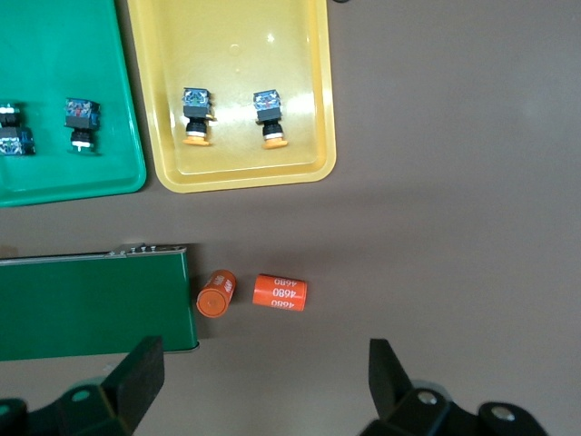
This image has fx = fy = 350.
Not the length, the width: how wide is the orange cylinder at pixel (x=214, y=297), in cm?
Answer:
4 cm
